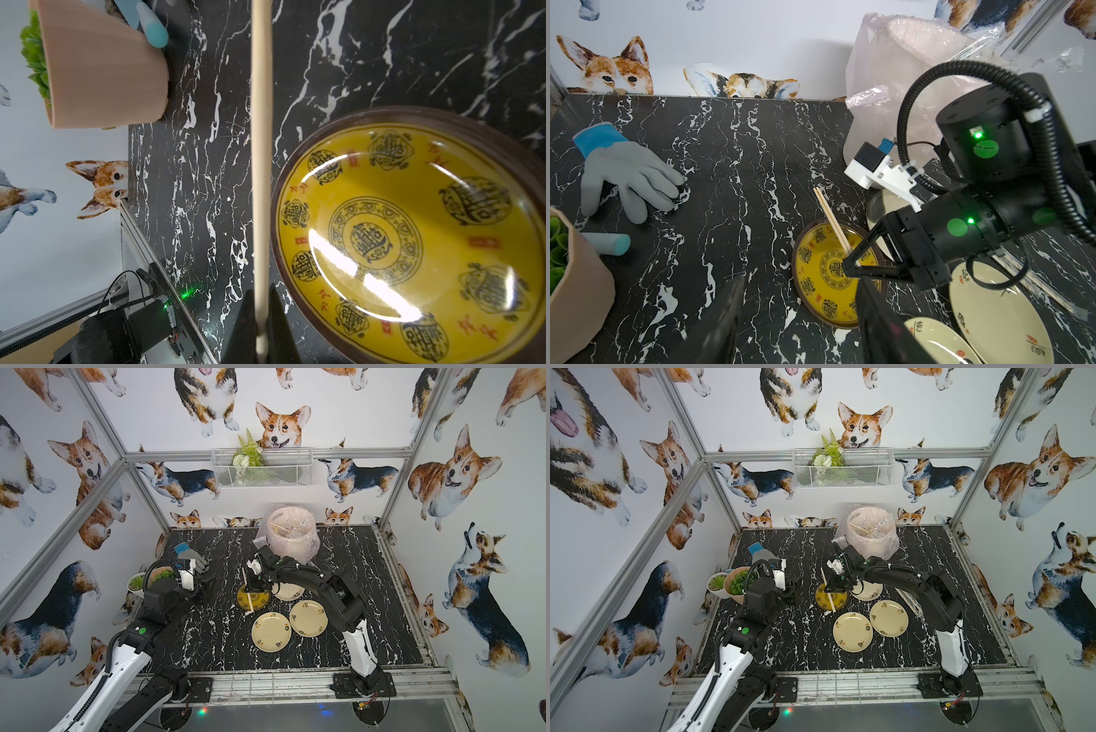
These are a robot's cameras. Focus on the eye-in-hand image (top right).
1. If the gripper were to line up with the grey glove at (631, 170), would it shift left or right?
left
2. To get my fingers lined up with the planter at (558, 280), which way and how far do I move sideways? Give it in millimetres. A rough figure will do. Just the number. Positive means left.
+210
